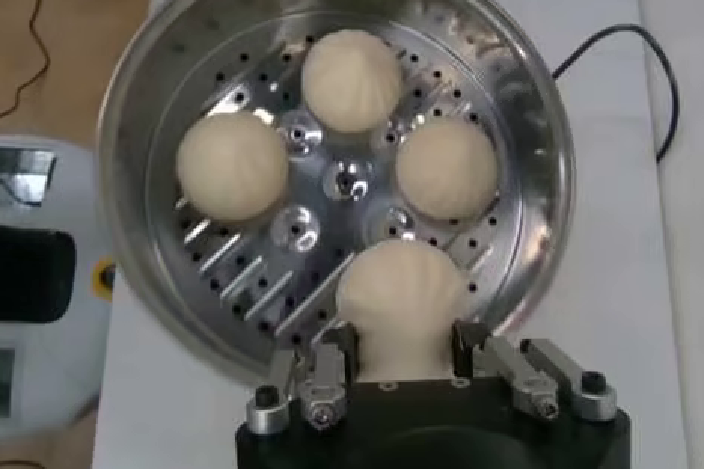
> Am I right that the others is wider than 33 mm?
yep
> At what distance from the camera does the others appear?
323 mm, roughly.
